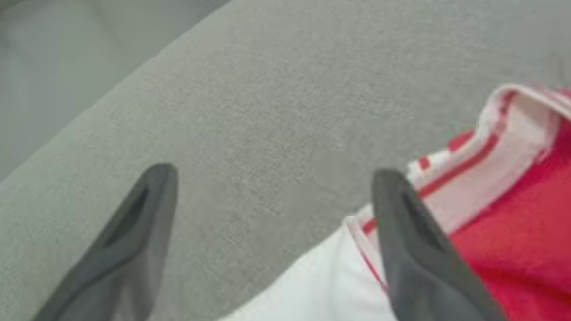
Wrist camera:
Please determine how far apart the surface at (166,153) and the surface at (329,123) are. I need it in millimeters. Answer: 113 millimeters
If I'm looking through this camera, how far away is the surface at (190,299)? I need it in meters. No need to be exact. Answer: 0.23 meters
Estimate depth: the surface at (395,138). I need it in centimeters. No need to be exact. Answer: 25 centimeters
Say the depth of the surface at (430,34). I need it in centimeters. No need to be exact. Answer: 32 centimeters
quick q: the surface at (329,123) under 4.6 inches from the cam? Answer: No
